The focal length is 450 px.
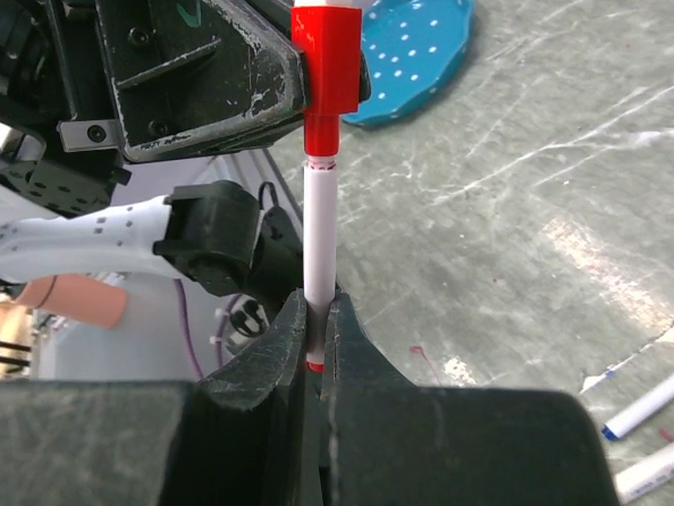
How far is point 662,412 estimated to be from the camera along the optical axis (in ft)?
0.844

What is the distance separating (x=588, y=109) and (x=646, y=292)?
0.521 feet

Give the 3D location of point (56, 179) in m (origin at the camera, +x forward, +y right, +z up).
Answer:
(0.254, -0.162, 0.042)

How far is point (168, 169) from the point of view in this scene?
0.672m

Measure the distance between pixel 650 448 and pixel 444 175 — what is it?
25.9 centimetres

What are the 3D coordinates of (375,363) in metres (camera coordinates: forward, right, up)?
(0.087, 0.007, -0.022)

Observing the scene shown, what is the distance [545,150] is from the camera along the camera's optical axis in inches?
14.39

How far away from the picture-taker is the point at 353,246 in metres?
0.450

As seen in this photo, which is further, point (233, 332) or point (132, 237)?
point (233, 332)

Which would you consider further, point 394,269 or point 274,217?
point 274,217

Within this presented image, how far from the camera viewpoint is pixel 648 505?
0.805 ft

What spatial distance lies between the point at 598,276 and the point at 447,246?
0.389ft

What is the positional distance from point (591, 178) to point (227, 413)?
0.362m

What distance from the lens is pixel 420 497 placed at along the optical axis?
0.029 metres

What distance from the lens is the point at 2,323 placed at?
2025 millimetres

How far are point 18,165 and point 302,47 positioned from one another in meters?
0.233

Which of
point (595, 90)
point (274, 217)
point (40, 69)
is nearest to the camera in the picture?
point (40, 69)

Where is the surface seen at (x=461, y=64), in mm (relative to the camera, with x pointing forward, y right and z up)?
(460, 129, 197)

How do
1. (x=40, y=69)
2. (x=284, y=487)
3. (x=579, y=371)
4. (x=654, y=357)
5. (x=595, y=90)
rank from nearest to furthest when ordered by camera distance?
(x=284, y=487)
(x=40, y=69)
(x=654, y=357)
(x=579, y=371)
(x=595, y=90)

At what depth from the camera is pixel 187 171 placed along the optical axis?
68.7cm

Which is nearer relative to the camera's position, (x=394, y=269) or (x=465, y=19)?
(x=394, y=269)

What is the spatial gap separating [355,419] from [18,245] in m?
0.455

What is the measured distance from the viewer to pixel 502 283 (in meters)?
0.344
